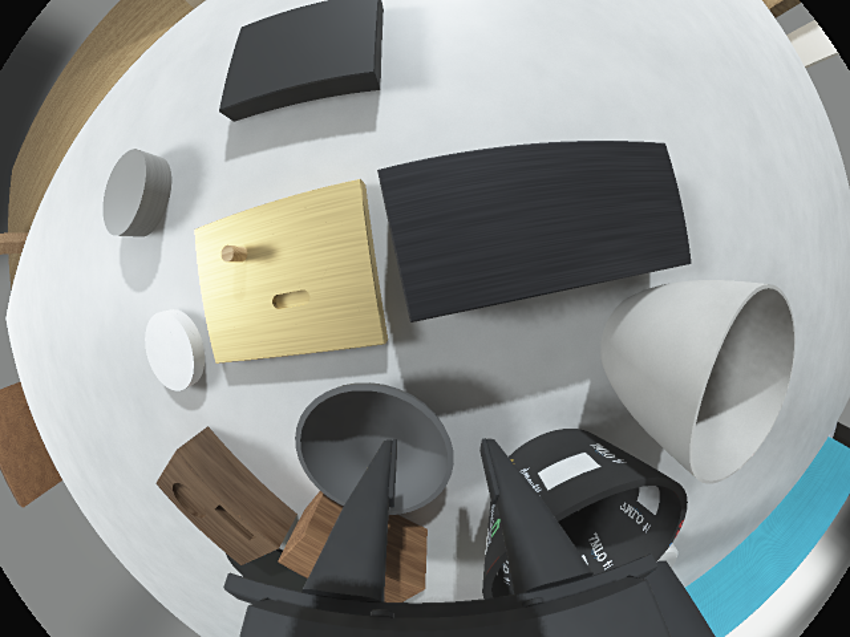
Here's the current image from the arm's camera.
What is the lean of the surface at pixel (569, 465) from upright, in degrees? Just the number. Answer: 11
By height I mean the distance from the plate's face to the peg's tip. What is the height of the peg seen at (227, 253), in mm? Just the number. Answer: 13
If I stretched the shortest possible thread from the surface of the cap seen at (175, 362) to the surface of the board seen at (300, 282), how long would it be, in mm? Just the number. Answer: 18
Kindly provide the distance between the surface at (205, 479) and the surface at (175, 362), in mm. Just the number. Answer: 77
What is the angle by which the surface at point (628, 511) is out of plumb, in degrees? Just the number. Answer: 11
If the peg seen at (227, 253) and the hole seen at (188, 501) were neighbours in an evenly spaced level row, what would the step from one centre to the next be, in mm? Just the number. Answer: 172
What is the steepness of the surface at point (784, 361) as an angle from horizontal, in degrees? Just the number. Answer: 89
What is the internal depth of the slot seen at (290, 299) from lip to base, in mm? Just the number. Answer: 4
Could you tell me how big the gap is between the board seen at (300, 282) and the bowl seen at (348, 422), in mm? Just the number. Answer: 17
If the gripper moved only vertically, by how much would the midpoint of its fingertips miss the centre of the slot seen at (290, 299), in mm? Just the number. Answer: 91
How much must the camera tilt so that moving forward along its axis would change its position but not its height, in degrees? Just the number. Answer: 81
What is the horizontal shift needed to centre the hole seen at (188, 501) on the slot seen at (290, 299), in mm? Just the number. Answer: 165
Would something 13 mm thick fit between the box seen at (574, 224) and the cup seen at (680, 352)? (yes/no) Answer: No
